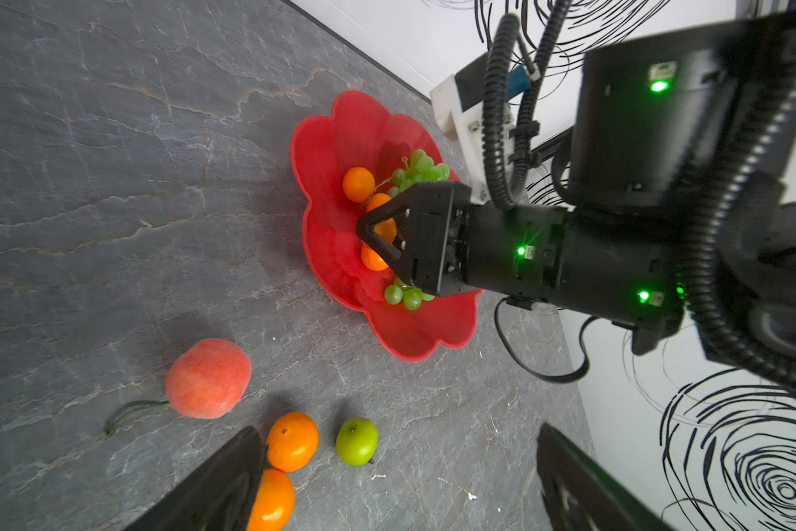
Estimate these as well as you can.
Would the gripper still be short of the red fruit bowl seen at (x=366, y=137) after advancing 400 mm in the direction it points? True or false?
false
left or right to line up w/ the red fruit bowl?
left
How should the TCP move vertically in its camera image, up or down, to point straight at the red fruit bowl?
up
